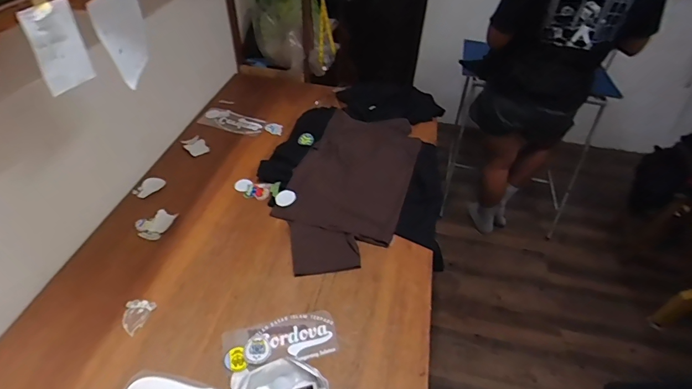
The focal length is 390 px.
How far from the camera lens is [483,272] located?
80.26 inches

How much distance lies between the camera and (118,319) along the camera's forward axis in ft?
2.899

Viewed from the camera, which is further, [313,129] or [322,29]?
[322,29]

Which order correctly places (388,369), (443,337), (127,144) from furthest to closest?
1. (443,337)
2. (127,144)
3. (388,369)

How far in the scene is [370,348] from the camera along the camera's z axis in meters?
0.860

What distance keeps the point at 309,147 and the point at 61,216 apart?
72.0cm

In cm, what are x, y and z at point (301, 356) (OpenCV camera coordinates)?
(-9.6, 34.8, 84.8)

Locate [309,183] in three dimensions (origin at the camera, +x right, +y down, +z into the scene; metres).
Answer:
(-0.111, -0.034, 1.192)

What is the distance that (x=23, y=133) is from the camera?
3.119ft

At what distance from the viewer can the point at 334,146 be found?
4.412ft

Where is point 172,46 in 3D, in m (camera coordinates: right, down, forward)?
(-0.639, -0.545, 1.455)

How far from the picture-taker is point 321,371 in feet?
2.715

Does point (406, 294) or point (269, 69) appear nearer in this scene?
point (406, 294)

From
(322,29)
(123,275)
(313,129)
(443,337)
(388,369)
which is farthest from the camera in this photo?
(443,337)

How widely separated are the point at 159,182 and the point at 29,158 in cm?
32.3

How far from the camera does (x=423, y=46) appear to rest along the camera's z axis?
2630 mm

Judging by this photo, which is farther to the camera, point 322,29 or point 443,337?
point 443,337

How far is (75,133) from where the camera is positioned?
3.441ft

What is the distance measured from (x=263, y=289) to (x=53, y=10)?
67.4 centimetres

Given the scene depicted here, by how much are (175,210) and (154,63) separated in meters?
0.597

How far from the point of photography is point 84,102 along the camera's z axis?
1066mm

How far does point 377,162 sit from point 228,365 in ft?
2.383

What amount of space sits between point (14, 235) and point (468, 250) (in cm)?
188.5
